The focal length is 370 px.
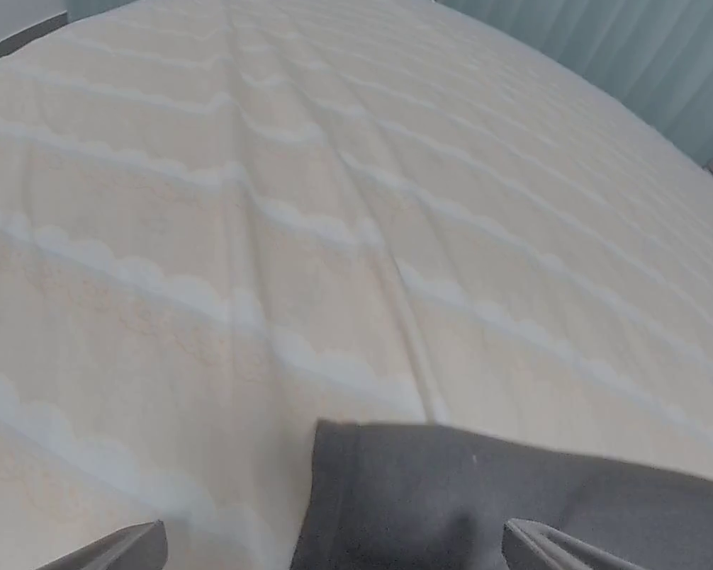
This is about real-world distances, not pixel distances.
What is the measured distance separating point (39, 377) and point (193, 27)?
0.422m

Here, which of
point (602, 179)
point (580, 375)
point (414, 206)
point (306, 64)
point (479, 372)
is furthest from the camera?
point (602, 179)

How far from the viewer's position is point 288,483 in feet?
0.383

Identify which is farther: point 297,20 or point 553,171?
point 297,20

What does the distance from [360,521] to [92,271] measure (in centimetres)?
15.8

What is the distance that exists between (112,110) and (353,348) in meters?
0.251

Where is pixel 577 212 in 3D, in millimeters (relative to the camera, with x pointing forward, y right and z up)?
(322, 207, 74)

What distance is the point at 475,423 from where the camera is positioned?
6.14 inches

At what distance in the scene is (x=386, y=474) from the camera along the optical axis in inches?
4.84

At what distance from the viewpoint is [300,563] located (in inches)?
3.91

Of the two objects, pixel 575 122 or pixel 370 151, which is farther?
pixel 575 122

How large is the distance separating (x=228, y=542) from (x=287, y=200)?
0.173 metres

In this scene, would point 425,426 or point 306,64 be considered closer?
point 425,426

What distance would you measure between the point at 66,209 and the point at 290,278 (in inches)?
5.15

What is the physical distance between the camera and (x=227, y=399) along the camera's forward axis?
130mm

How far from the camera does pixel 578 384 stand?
0.631 ft

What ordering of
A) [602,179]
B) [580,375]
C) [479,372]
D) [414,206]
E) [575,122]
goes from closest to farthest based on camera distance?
[479,372] < [580,375] < [414,206] < [602,179] < [575,122]

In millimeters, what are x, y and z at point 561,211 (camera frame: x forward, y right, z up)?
(310, 183, 70)

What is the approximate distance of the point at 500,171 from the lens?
31.4 cm

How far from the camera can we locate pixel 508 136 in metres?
0.375

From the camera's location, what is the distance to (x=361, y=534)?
10.8 centimetres

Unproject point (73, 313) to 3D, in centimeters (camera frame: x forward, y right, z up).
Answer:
(13.1, -12.0, -0.8)

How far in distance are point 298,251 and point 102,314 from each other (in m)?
0.097
